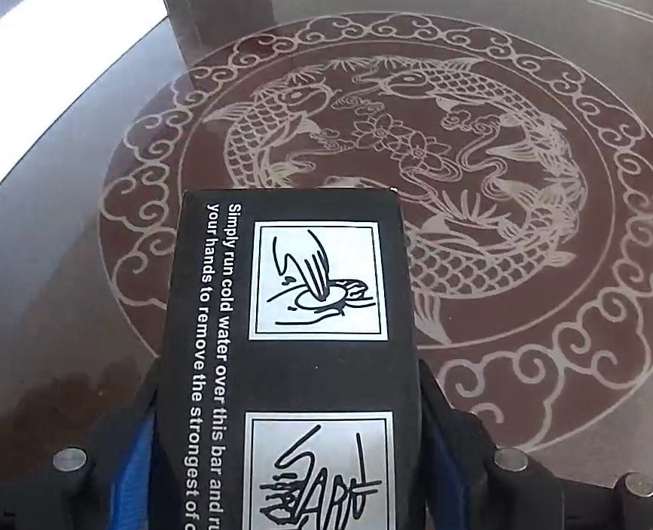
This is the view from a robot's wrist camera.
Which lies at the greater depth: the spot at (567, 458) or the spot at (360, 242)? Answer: the spot at (567, 458)
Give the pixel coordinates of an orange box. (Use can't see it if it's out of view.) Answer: can't see it
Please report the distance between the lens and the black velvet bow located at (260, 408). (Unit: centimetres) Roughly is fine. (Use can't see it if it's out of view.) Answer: can't see it
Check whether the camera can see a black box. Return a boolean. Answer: true
